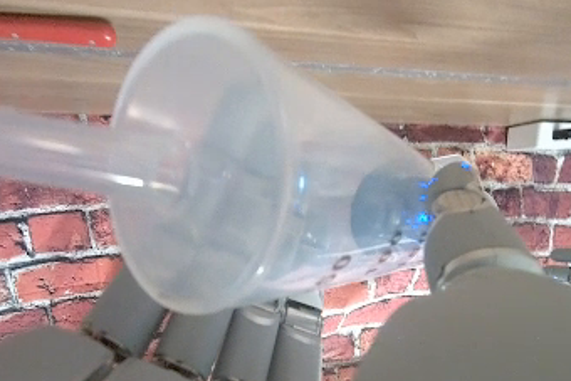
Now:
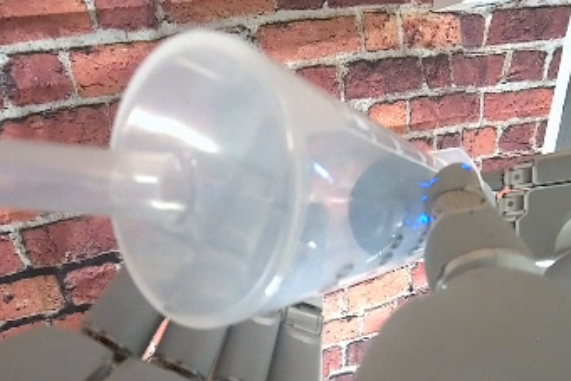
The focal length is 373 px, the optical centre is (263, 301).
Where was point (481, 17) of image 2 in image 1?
[553, 158]
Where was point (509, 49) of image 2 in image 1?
out of view
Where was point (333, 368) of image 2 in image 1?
out of view
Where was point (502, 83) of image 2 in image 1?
out of view
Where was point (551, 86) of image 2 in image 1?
out of view
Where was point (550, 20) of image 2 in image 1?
out of view
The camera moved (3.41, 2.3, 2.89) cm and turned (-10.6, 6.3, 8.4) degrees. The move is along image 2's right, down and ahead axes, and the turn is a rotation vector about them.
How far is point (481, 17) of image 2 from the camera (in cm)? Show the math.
Same point in image 1: (553, 158)
Lens distortion: small, but non-square pixels can throw off triangulation
Depth by eye ≈ 76.8 cm
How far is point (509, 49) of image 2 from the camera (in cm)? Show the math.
Same point in image 1: out of view, so can't triangulate
Depth by eye ≈ 81.6 cm
